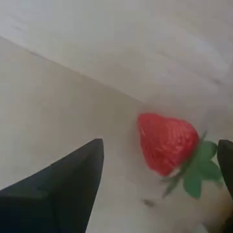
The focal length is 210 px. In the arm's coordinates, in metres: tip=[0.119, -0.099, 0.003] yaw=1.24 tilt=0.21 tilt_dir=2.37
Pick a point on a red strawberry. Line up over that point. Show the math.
Red strawberry: at (165, 142)
Going straight down, the gripper lands at: (164, 151)
Error right in the picture ≈ -0.002 m
Error up in the picture ≈ 0.008 m
Picture right, in the arm's axes = (cos(yaw), sin(yaw)) = (cos(1.24), sin(1.24)) = (0.325, 0.946)
Picture up, in the arm's axes = (-sin(yaw), cos(yaw)) = (-0.946, 0.325)
Move = error right * picture right + error up * picture up = -0.002 * (0.325, 0.946) + 0.008 * (-0.946, 0.325) = (-0.008, 0.001) m
Target = tip + move = (0.119, -0.099) + (-0.008, 0.001) = (0.111, -0.098) m
Distance to move = sqrt((-0.008)^2 + 0.001^2) = 0.008 m
Already lined up (within 0.02 m)? 0.008 < 0.02, so yes
